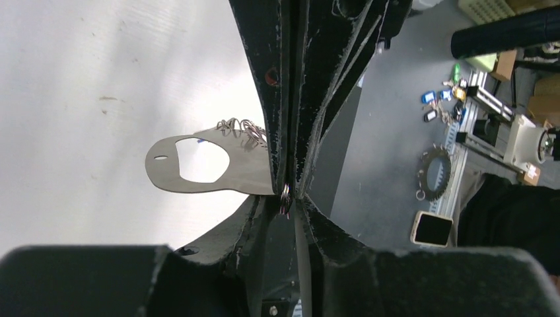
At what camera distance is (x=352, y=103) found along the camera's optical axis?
0.537m

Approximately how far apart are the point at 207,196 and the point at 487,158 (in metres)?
0.836

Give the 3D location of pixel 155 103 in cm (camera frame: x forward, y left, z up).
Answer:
(36.0, 16.2, 7.3)

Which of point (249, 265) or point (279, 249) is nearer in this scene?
point (249, 265)

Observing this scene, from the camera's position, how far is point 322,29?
3.17 inches

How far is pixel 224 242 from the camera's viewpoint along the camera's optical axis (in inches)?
3.16

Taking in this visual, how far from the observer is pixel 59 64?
0.306m

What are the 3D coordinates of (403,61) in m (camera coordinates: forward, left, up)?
(0.602, -0.254, 0.210)

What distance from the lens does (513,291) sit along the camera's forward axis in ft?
0.099

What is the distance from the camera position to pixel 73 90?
1.033ft

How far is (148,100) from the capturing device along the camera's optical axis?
35.6 cm

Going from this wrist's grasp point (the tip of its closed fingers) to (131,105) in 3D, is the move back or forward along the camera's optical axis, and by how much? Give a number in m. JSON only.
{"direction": "forward", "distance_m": 0.198}

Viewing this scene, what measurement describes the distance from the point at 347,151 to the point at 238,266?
505 mm

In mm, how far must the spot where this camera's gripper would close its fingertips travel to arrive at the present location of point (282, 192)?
23

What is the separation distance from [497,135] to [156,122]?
3.013 ft

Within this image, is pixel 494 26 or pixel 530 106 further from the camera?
pixel 530 106

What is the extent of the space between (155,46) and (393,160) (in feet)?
1.641

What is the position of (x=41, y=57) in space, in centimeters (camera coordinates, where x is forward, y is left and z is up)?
(29.8, 25.5, 11.0)

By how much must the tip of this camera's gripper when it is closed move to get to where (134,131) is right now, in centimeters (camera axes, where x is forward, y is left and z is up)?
(20.2, 18.3, 5.6)

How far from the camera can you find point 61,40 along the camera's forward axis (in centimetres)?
30.5

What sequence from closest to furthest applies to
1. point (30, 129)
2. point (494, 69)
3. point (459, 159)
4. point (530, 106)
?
point (30, 129), point (459, 159), point (494, 69), point (530, 106)

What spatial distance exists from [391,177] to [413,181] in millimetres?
80

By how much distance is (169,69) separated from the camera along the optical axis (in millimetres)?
364

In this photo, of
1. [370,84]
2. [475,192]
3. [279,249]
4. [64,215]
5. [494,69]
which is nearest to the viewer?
[64,215]

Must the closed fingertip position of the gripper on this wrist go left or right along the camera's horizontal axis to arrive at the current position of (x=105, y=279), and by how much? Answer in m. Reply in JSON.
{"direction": "left", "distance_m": 0.018}

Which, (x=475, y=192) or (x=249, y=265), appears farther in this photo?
(x=475, y=192)

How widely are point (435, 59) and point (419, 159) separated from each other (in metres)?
0.234
